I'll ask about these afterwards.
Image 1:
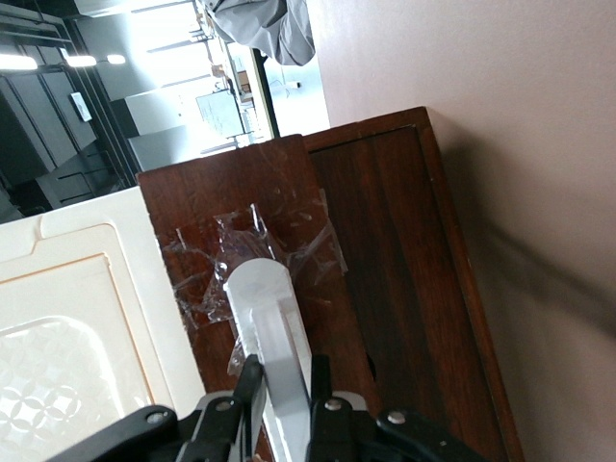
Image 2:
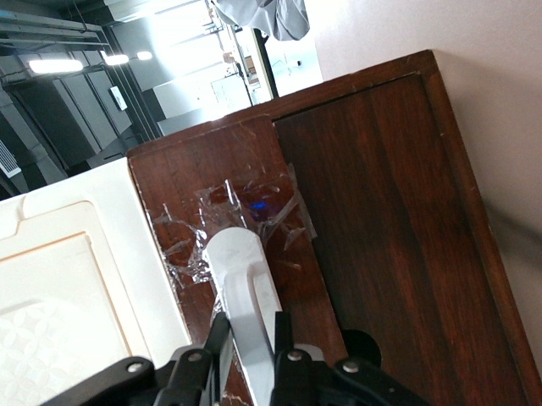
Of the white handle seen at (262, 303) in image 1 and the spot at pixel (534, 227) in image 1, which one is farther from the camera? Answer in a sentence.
It would be the spot at pixel (534, 227) in image 1.
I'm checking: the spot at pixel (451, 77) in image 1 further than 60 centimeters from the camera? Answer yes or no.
no
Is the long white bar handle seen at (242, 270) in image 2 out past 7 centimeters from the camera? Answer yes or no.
yes
